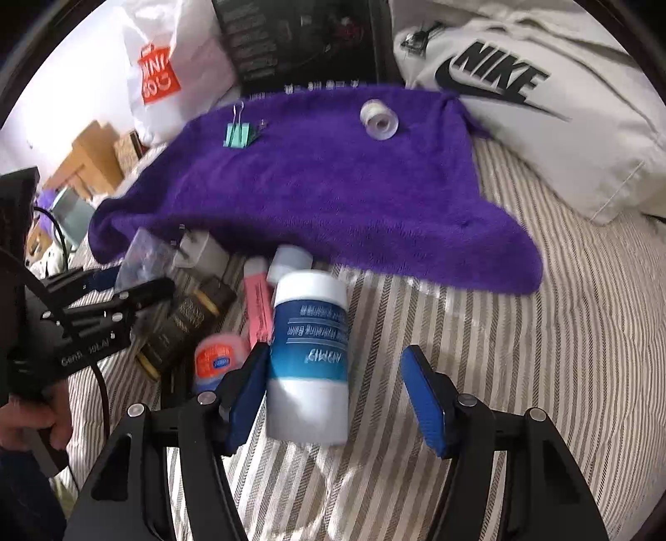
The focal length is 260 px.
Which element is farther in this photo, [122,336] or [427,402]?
[122,336]

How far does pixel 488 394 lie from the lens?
4.12 inches

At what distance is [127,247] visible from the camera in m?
0.198

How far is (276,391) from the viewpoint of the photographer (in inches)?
3.63

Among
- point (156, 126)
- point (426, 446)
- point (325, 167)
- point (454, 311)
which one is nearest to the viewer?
point (426, 446)

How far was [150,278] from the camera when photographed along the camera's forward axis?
151mm

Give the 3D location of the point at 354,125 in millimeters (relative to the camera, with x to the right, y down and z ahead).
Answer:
(16, -160, 226)

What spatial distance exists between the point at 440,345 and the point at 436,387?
0.161 feet

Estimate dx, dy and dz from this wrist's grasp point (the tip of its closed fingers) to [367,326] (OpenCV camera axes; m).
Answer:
(0.014, -0.013, 0.004)

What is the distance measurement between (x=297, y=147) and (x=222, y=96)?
22.7cm

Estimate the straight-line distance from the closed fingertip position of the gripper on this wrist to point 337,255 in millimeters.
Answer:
53

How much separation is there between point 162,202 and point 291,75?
0.791ft

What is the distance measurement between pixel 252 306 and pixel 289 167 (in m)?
0.133

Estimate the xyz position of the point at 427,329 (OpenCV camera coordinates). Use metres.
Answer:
(0.047, 0.024, 0.127)

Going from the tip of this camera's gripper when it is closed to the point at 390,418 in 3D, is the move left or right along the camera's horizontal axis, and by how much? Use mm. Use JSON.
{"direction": "right", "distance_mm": 24}

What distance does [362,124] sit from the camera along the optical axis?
22.4 centimetres

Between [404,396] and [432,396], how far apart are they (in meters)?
0.044

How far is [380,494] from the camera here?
90 millimetres

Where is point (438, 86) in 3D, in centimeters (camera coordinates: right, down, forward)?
(10.4, -20.5, 19.4)

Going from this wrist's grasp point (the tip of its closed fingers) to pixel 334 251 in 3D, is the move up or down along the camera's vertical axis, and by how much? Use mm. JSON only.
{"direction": "up", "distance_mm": 53}

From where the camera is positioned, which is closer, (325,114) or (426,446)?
(426,446)

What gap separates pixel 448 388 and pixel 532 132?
212 millimetres

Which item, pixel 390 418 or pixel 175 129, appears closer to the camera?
pixel 390 418

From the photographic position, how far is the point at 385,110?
0.190 meters

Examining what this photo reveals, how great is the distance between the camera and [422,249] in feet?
0.386

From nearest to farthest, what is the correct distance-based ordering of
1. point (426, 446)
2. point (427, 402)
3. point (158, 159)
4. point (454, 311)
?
point (427, 402) → point (426, 446) → point (454, 311) → point (158, 159)

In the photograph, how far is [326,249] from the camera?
0.136 meters
